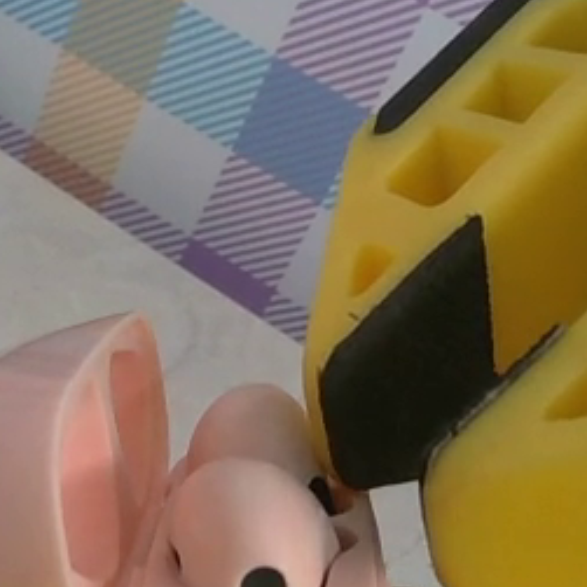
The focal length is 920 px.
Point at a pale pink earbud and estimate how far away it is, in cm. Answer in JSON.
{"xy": [251, 536], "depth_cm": 6.4}
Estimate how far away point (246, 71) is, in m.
0.73
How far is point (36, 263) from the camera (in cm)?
65.4
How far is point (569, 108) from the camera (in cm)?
8.9
